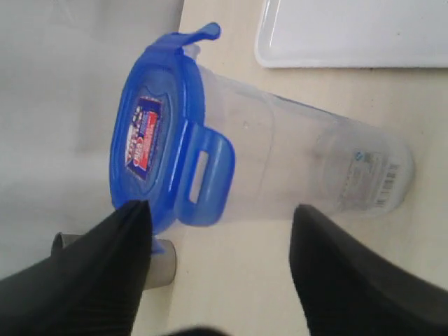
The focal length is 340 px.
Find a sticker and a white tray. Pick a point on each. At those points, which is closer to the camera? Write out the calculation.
Sticker: at (143, 127), depth: about 15.5 cm
White tray: at (302, 33), depth: about 32.3 cm
Comparison: 15.5 < 32.3
Closer: sticker
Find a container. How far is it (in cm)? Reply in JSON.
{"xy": [198, 133], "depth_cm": 12.2}
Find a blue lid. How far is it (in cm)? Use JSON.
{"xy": [161, 136], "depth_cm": 13.7}
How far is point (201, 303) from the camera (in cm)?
42.4
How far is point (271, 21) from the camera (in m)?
0.360
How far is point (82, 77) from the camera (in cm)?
50.7
